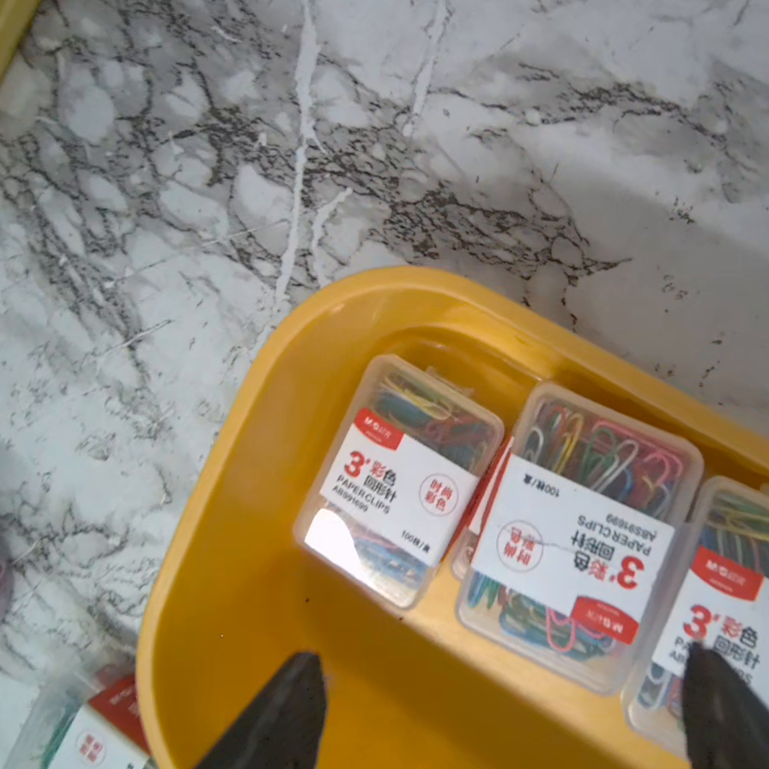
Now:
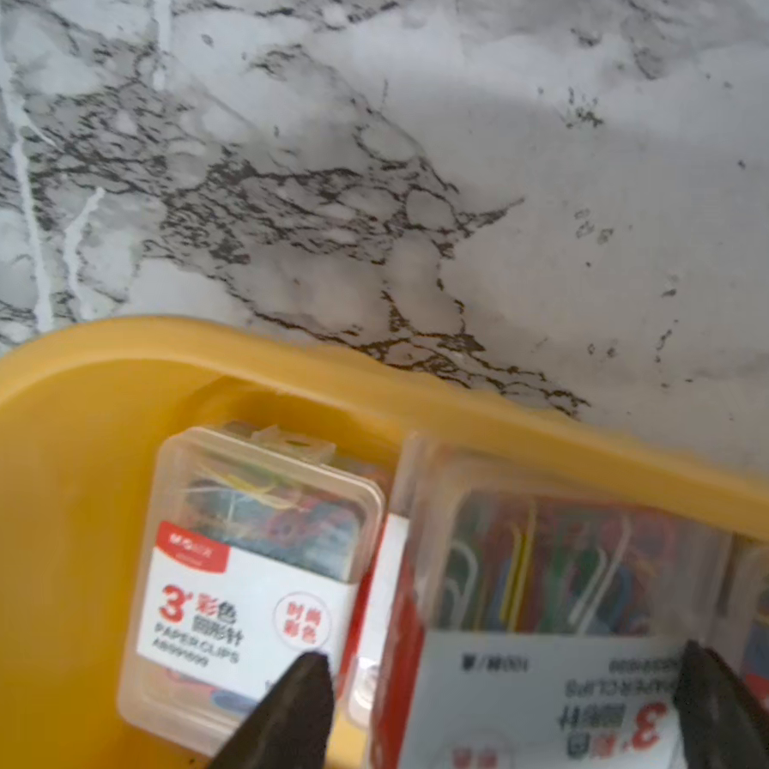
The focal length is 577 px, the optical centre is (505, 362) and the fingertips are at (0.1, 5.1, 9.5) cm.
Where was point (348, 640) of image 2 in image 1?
[464, 515]
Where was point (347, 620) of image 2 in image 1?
[467, 501]
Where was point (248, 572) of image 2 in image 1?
[411, 453]
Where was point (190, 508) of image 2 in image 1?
[376, 405]
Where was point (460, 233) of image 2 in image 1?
[584, 271]
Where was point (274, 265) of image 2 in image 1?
[454, 264]
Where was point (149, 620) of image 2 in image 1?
[335, 473]
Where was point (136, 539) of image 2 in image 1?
[339, 418]
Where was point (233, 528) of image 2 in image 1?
[403, 424]
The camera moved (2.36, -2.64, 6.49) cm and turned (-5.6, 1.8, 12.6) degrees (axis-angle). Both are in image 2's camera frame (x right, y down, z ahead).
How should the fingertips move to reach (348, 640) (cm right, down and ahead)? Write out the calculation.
In image 1: (464, 515)
Lens distortion: small
Without the rotation = (464, 515) rotated by (5.6, -1.8, -12.6) degrees = (475, 464)
Shift in y = 464 - 640 = -176 px
Pixels from centre = 464 - 362 = 102 px
Depth = (focal length * move down - pixels from centre * move ahead) / shift = (577 * (-2.64) - 102 * 6.49) / (-176) = (-1523.28 - 661.98) / (-176) = -2185.26 / (-176) = 12.4 cm
Right of the camera: about -3.4 cm
Down from the camera: about 5.6 cm
Offset = (right, down, depth) - fingertips = (-3.4, 5.6, 12.4) - (0.1, 5.1, 9.5) = (-3.5, 0.5, 2.9) cm
Is that point where the fingertips would close? no
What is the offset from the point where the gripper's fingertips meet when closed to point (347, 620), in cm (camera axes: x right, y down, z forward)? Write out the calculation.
In image 1: (467, 501)
Lens distortion: small
Without the rotation = (467, 501) rotated by (5.6, -1.8, -12.6) degrees = (474, 450)
Shift in y = 450 - 620 = -170 px
Pixels from centre = 450 - 362 = 88 px
Depth = (focal length * move down - pixels from centre * move ahead) / shift = (577 * (-2.64) - 88 * 6.49) / (-170) = (-1523.28 - 571.12) / (-170) = -2094.4 / (-170) = 12.3 cm
Right of the camera: about -3.4 cm
Down from the camera: about 5.1 cm
Offset = (right, down, depth) - fingertips = (-3.4, 5.1, 12.3) - (0.1, 5.1, 9.5) = (-3.5, 0.0, 2.8) cm
Is that point where the fingertips would close? no
